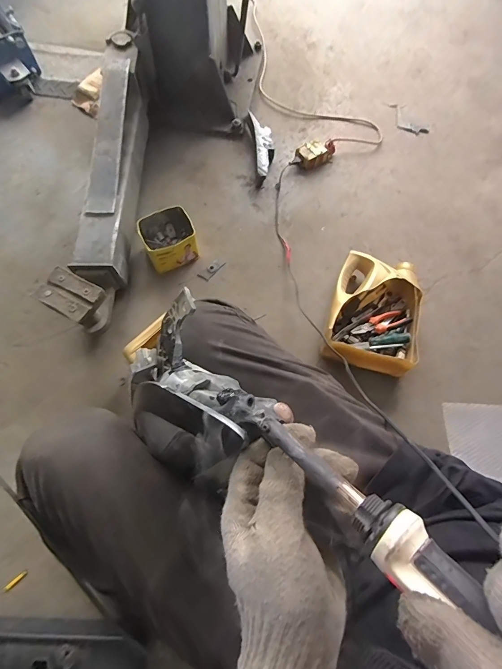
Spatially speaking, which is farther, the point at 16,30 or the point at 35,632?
the point at 16,30

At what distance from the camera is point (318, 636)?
0.639 feet

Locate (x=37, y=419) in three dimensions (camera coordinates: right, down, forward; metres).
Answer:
(-0.459, 0.184, 0.754)

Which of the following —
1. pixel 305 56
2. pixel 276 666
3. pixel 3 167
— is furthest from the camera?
pixel 305 56

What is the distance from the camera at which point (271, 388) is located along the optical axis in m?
0.389

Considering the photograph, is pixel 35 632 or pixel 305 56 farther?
pixel 305 56

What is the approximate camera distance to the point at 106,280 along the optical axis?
0.859 m

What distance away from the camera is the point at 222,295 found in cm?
90.4

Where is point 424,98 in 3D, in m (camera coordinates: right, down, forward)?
(0.644, -0.877, 1.301)

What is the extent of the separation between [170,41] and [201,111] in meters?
0.188

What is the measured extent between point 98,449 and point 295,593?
235mm

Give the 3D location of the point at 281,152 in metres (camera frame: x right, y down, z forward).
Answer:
(0.099, -0.586, 1.124)

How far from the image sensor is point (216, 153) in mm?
1146

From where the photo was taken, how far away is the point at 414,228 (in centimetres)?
103.4

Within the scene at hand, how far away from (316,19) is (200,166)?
3.282 feet

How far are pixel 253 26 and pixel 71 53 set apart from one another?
709 mm

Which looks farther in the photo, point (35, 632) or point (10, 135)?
point (10, 135)

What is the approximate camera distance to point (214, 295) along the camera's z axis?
2.985 ft

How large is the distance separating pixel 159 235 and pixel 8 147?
633mm

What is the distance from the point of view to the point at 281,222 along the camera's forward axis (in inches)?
39.89

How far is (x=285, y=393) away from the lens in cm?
38.4

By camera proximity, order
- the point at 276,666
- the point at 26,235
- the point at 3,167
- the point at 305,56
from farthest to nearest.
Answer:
1. the point at 305,56
2. the point at 3,167
3. the point at 26,235
4. the point at 276,666

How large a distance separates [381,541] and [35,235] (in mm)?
1096
